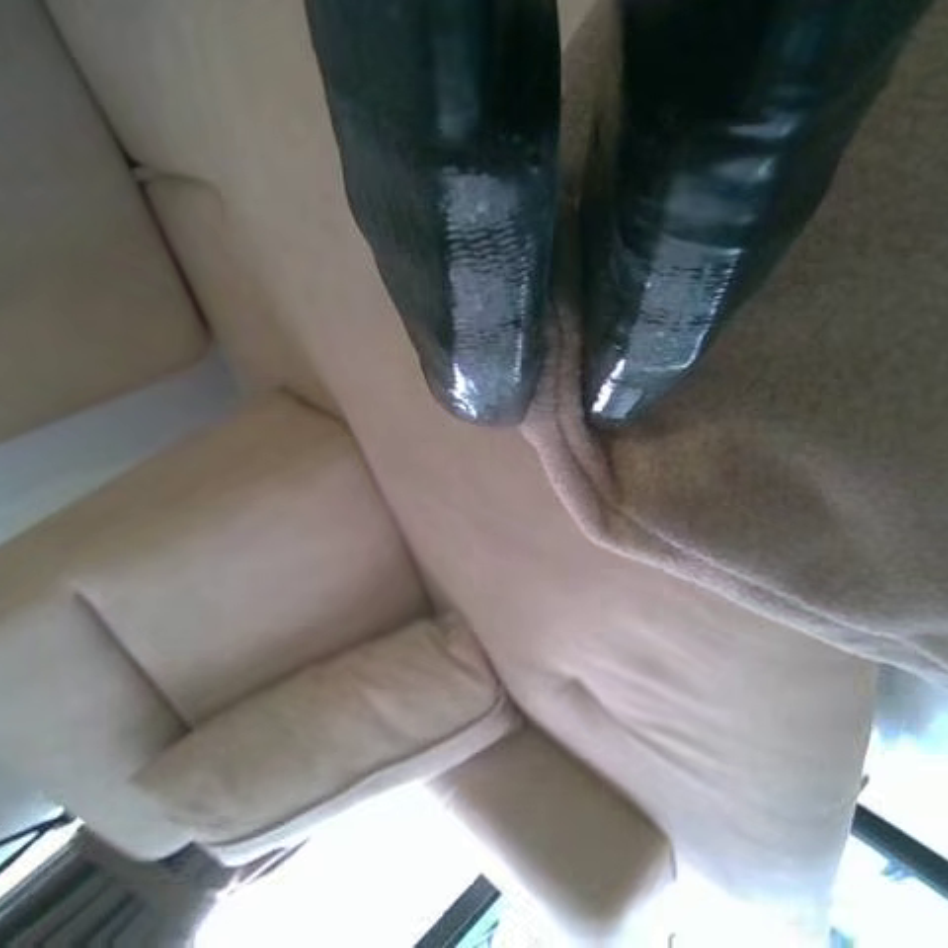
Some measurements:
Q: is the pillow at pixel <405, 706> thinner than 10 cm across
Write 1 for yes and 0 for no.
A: 0
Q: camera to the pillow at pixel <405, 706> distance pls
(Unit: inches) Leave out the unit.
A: 39.8
